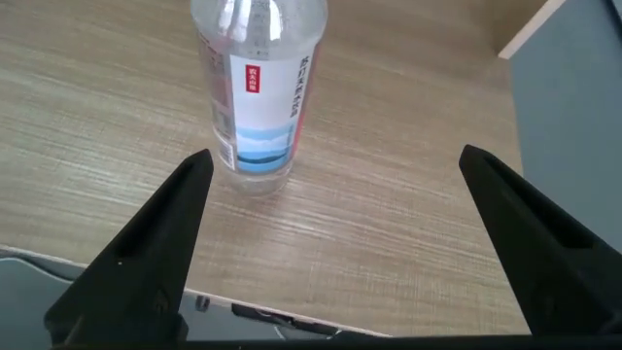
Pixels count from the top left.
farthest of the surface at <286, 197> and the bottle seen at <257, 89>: surface at <286, 197>
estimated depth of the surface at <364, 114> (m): 0.31
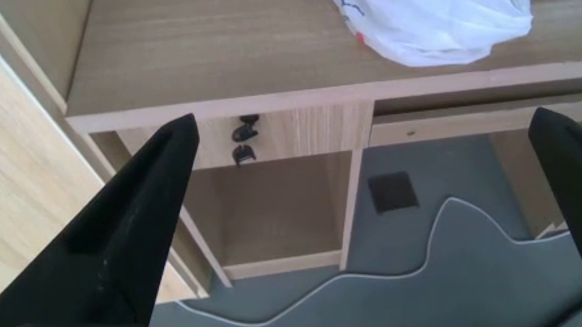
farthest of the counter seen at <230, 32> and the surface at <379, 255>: surface at <379, 255>
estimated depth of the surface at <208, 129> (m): 0.49
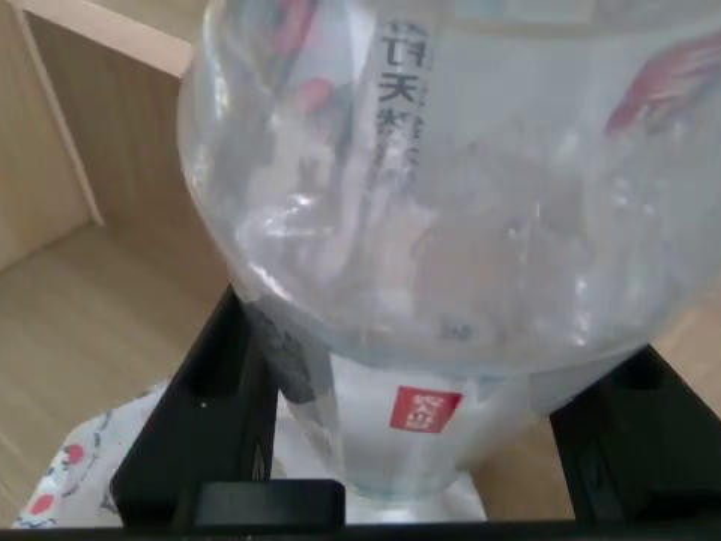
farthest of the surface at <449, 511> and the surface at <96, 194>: surface at <96, 194>
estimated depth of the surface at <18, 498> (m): 0.33
